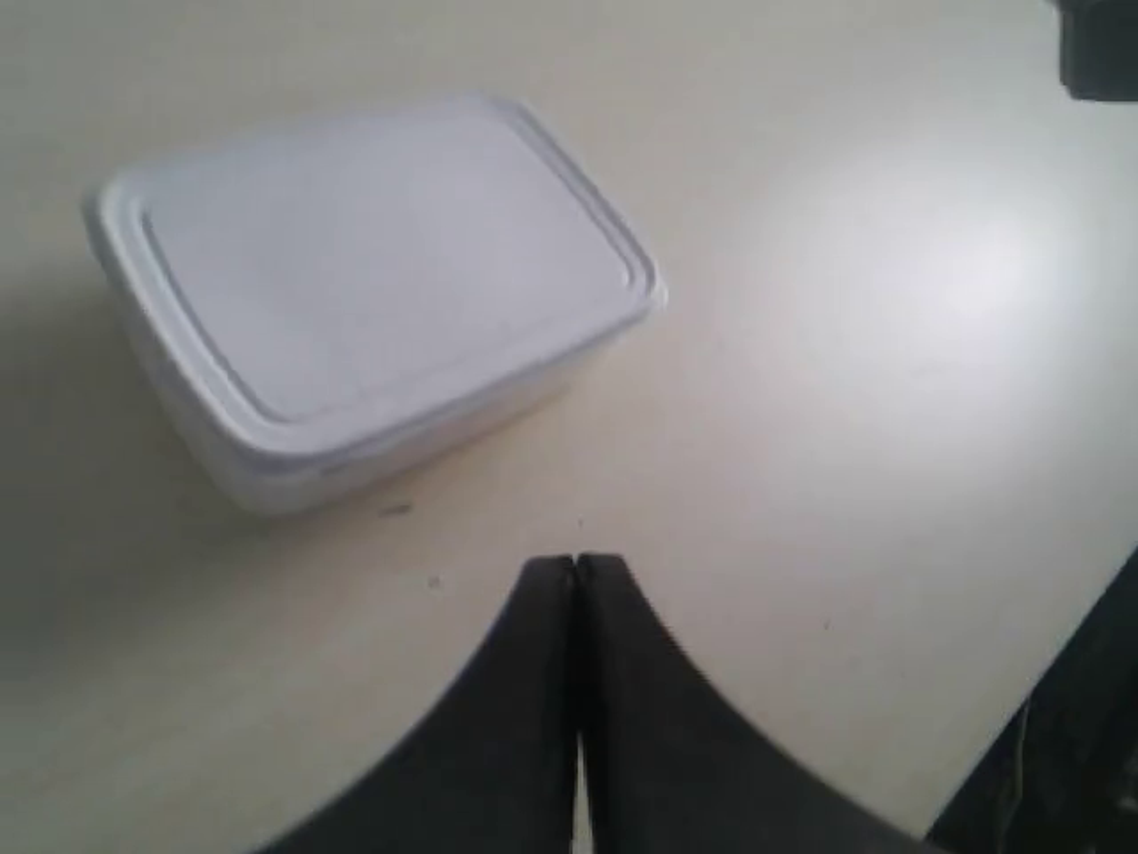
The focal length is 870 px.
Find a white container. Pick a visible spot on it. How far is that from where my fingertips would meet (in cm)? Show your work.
Where the fingertips would meet: at (577, 621), depth ≈ 12.0 cm
White container: at (367, 285), depth ≈ 30.7 cm
Ahead = object depth − fingertip depth = 30.7 − 12.0 = 18.7 cm
Right of the fingertips ≈ -7.1 cm
Down from the fingertips ≈ -6.8 cm
Distance = √(ahead² + right² + down²) = √(18.7² + (-7.1)² + (-6.8)²) = 21.1 cm
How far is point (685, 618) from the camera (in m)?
0.346
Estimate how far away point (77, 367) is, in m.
0.321
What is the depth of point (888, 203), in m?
0.531
